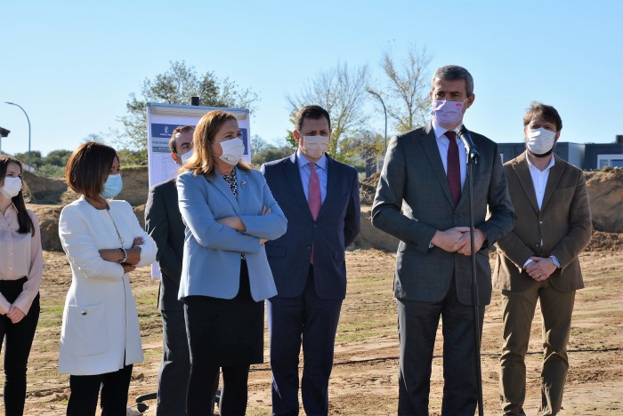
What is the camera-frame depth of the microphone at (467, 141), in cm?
445.3
